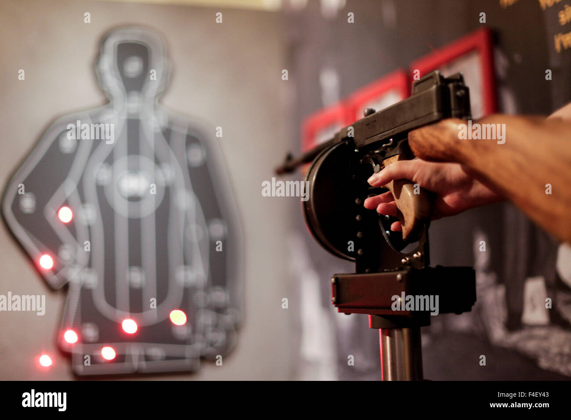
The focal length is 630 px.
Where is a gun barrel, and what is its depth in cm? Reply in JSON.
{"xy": [302, 158], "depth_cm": 106.8}
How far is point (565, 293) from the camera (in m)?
0.95
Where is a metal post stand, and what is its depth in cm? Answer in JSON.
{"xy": [401, 353], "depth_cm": 77.8}
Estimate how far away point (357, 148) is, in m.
0.83
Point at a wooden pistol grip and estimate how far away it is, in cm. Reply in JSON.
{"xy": [409, 204], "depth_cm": 73.6}
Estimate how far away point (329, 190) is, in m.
0.82
